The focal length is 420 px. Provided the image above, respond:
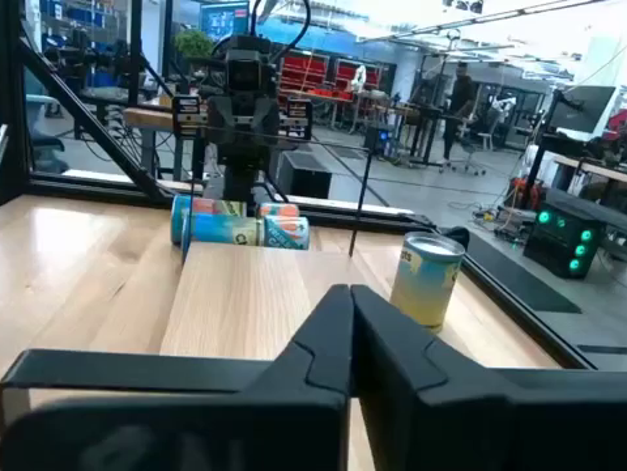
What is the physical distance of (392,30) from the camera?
4717 mm

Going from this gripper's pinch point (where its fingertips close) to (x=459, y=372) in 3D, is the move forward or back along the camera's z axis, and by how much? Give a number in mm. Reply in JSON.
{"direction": "back", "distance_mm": 47}

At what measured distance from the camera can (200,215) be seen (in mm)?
537

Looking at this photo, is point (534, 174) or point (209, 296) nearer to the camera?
point (209, 296)

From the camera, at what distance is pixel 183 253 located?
53.7 cm

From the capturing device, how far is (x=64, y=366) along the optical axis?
0.113 meters

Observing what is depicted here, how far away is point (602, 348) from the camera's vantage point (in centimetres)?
234.3

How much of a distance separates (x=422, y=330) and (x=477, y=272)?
0.612 meters

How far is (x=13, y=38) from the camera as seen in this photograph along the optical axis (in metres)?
0.605

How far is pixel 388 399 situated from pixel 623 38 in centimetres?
493.9

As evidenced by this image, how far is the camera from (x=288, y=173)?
8.980ft

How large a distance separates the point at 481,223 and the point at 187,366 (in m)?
4.738

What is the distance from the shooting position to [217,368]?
0.115 m

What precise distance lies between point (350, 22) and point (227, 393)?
514.6 centimetres

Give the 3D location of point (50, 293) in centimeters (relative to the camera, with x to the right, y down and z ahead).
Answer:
(-26.7, 5.9, 42.7)

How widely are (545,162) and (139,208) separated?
14.324 feet

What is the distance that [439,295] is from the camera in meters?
0.464

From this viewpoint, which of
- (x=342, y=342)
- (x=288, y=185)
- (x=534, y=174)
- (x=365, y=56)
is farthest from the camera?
(x=365, y=56)

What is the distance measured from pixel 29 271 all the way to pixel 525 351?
1.827 feet

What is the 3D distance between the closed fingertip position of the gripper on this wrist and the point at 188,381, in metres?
0.048

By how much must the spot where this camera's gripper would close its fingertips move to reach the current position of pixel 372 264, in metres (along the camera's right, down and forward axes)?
(0.079, 0.026, 0.533)

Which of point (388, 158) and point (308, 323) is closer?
point (308, 323)

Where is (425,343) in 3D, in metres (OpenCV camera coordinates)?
(0.019, 0.018, 0.071)

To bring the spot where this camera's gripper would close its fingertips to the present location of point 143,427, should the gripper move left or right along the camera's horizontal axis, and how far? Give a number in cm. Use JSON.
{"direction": "left", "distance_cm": 2.4}

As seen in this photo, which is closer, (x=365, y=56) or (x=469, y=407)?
(x=469, y=407)

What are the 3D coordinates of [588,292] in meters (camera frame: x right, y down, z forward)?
(2.062, 0.426, 3.138)

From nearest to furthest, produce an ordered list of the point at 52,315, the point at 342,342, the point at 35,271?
1. the point at 342,342
2. the point at 52,315
3. the point at 35,271
